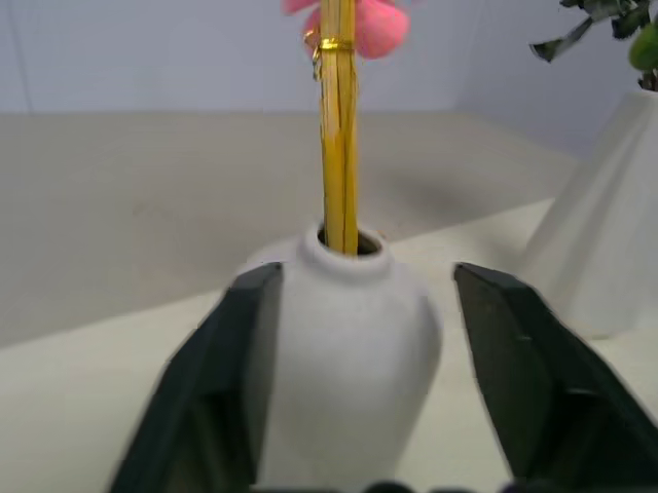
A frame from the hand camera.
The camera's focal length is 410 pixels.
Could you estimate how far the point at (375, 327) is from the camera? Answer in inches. 4.0 in
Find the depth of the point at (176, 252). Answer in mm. 271 mm
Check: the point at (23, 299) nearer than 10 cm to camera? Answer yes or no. no
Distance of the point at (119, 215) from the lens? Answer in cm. 30.0 cm
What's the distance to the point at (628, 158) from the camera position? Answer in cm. 20.9 cm
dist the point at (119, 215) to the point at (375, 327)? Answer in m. 0.264 m
